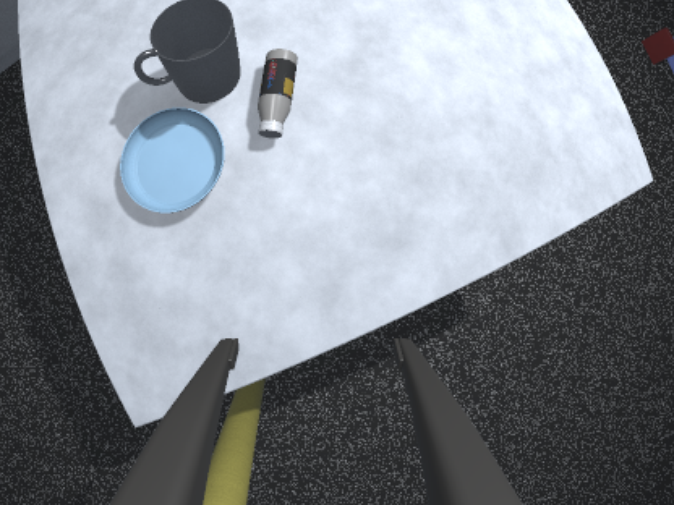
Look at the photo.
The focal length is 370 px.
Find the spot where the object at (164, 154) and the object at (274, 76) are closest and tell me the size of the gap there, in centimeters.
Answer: 4 cm
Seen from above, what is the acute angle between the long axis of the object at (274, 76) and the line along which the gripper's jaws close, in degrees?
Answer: 84°
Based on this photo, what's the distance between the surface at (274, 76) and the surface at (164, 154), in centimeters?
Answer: 17 cm
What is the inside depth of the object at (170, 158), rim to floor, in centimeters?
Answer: 2 cm
